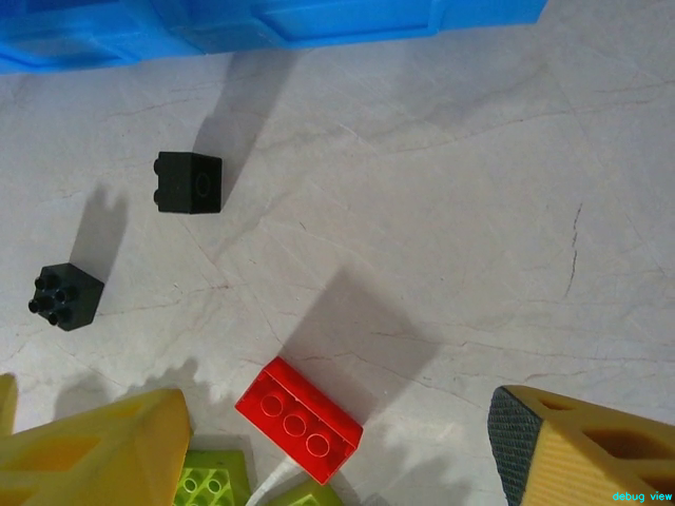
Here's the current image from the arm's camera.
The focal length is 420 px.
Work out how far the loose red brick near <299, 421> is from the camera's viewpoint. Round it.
22 centimetres
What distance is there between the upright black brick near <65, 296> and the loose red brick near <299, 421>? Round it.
16 centimetres
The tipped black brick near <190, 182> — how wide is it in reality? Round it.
3 centimetres
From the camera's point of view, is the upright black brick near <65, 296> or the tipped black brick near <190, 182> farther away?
the upright black brick
